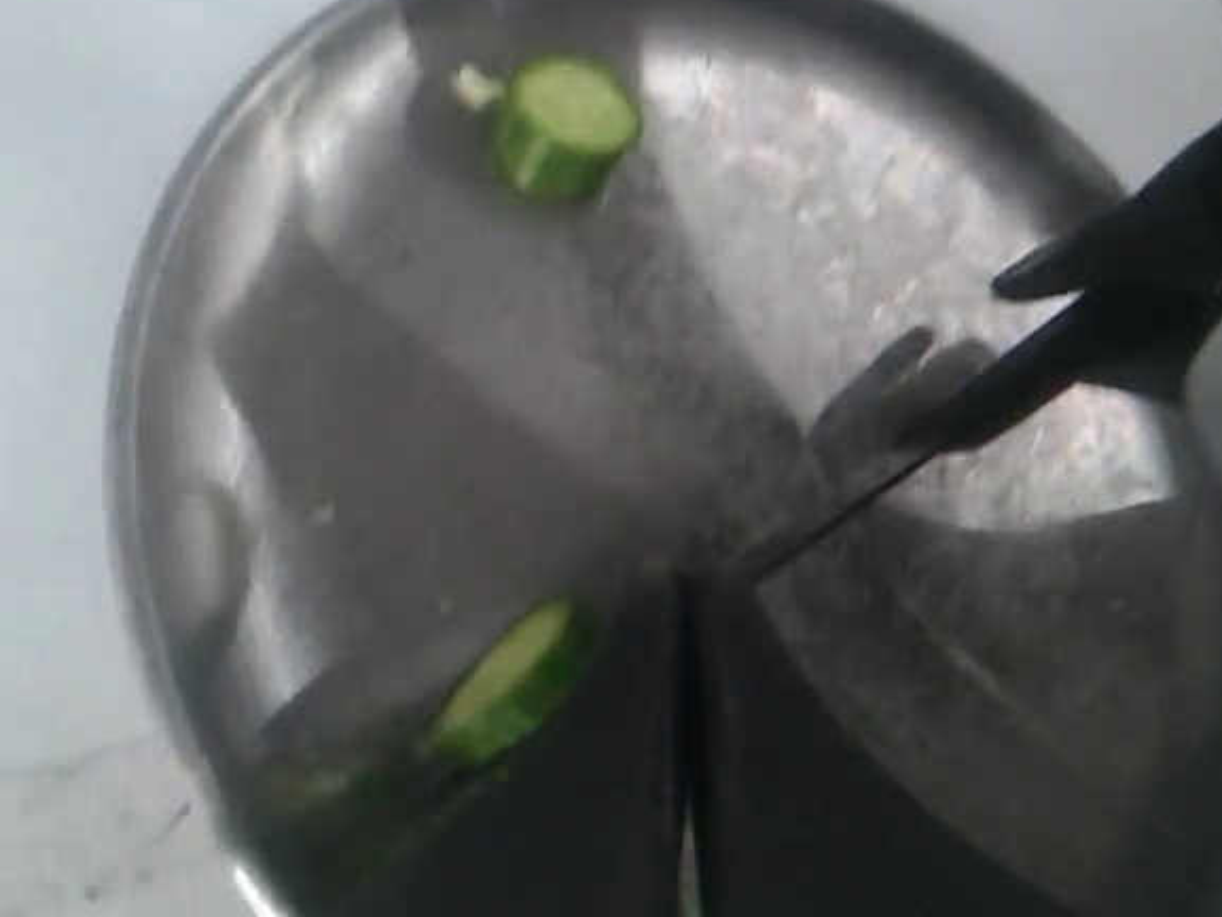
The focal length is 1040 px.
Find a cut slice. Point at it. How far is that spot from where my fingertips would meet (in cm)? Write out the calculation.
Where the fingertips would meet: at (689, 639), depth ~ 12.0 cm
Cut slice: at (530, 672), depth ~ 16.6 cm
Ahead = object depth - fingertip depth = 16.6 - 12.0 = 4.6 cm
Right of the fingertips ~ -2.5 cm
Down from the fingertips ~ 1.7 cm
Total distance = sqrt(ahead**2 + right**2 + down**2) = sqrt(4.6**2 + (-2.5)**2 + 1.7**2) = 5.5 cm
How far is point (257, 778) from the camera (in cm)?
15.4
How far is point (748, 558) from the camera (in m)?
0.204
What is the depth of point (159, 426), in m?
0.170
